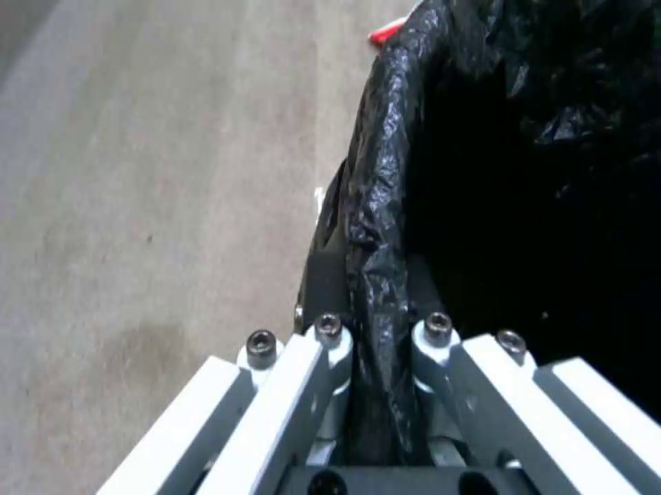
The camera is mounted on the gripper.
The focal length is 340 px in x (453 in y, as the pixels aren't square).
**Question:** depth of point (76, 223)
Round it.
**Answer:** About 41 centimetres

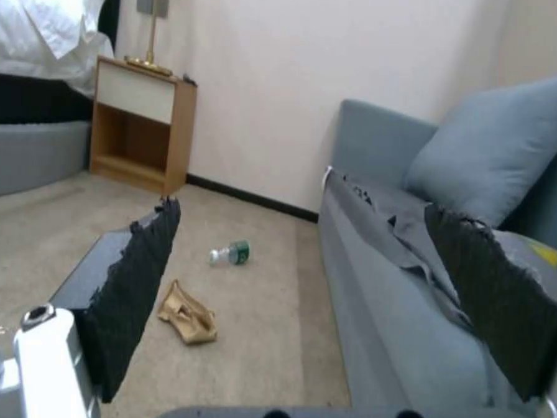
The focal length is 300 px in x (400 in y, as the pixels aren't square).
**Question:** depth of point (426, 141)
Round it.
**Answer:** About 159 centimetres

